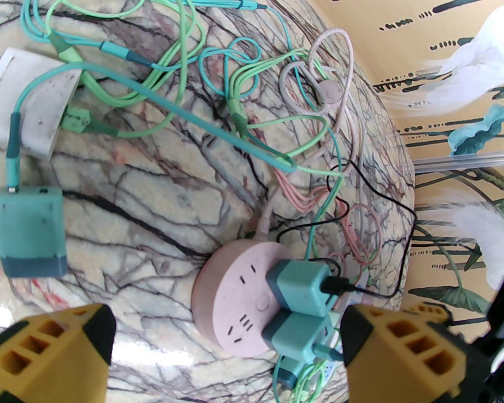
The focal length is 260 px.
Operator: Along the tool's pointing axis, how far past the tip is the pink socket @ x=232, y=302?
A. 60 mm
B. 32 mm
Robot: A. 60 mm
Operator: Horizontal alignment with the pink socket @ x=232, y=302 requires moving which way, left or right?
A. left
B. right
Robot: B. right
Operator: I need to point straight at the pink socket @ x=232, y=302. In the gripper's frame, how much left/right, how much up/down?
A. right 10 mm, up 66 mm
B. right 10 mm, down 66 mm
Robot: B. right 10 mm, down 66 mm
